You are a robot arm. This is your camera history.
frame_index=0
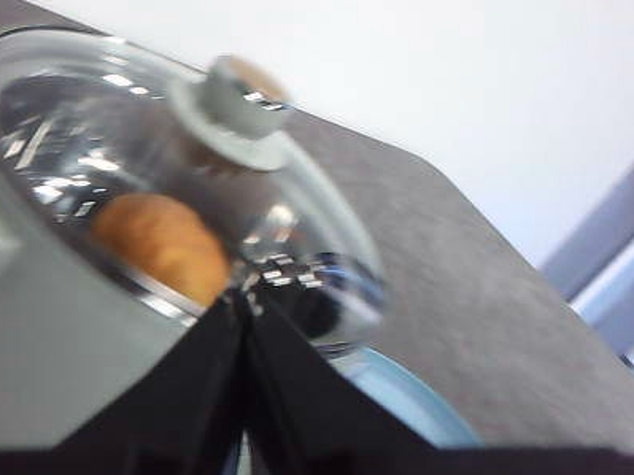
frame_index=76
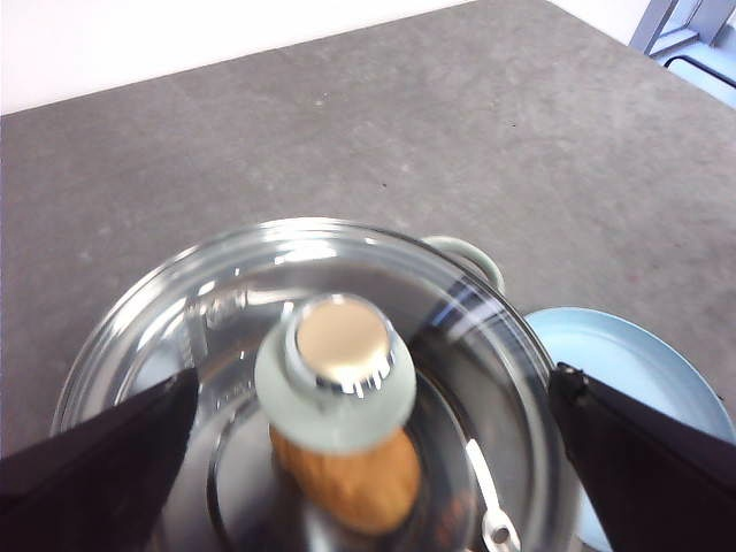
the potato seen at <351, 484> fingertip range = 16.2cm
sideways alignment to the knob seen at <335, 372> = 1.6cm left
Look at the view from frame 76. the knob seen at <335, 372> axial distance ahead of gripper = 6.7cm
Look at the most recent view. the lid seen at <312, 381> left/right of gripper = Left
